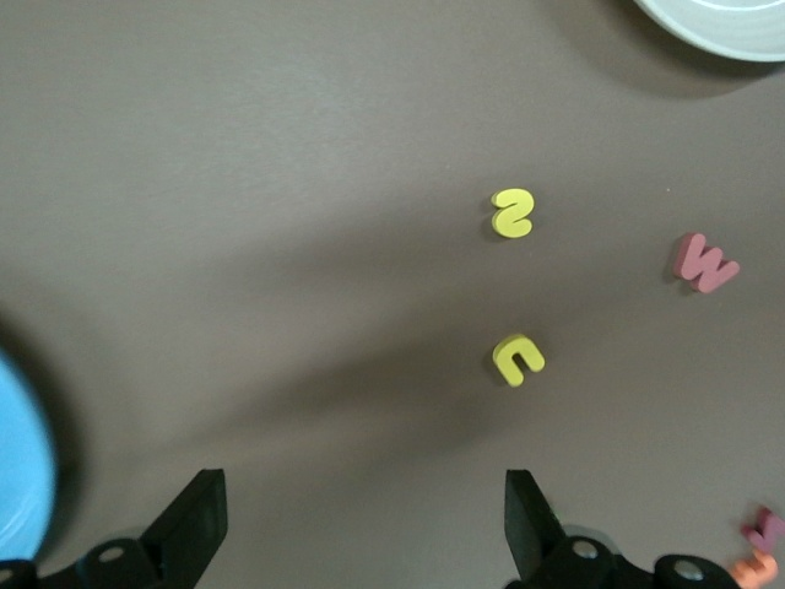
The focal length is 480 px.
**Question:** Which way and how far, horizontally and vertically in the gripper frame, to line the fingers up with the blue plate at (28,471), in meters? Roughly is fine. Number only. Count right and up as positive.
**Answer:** -0.17, -0.03

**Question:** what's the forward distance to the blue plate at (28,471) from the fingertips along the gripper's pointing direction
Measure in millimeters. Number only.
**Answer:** 66

